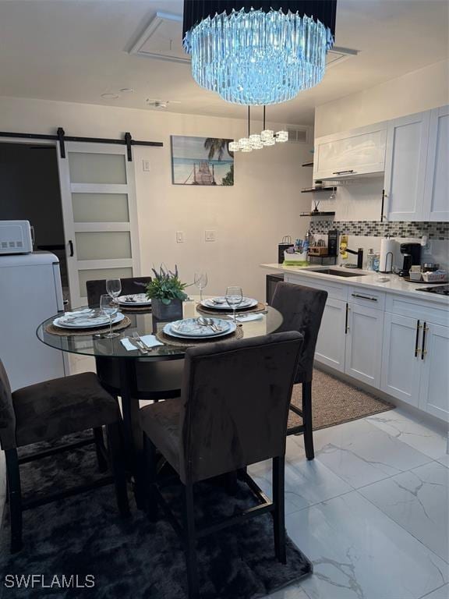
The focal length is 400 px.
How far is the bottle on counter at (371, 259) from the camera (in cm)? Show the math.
Edge pixels: (372, 248), (370, 270)
Real size ~ 20.1 cm
Apparent size = sqrt((372 - 370)**2 + (270 - 248)**2) = 22 px
Depth = focal length * real size / apparent size = 400 * 20.1 / 22 = 365.5 cm
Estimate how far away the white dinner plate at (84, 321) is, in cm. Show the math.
Edge pixels: (52, 322), (122, 320)
Real size ~ 35.6 cm
Apparent size = sqrt((122 - 52)**2 + (322 - 320)**2) = 70 px
Depth = focal length * real size / apparent size = 400 * 35.6 / 70 = 203.4 cm
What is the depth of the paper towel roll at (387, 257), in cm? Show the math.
Edge pixels: (388, 237), (385, 273)
Real size ~ 30.7 cm
Apparent size = sqrt((388 - 385)**2 + (273 - 237)**2) = 36 px
Depth = focal length * real size / apparent size = 400 * 30.7 / 36 = 341.1 cm
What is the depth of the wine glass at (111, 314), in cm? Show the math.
Edge pixels: (101, 295), (112, 336)
Real size ~ 21.0 cm
Apparent size = sqrt((112 - 101)**2 + (336 - 295)**2) = 42 px
Depth = focal length * real size / apparent size = 400 * 21.0 / 42 = 200.0 cm
